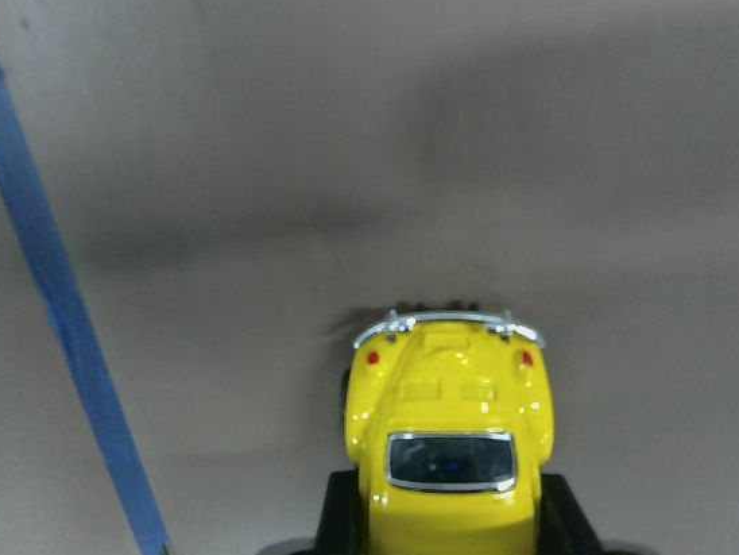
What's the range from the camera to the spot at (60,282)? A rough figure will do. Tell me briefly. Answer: 151 mm, roughly.
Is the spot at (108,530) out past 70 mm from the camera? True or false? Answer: True
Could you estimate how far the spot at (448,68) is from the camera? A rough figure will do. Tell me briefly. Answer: Estimated at 123 mm.
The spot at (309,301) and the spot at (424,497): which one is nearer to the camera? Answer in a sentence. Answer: That would be the spot at (424,497).
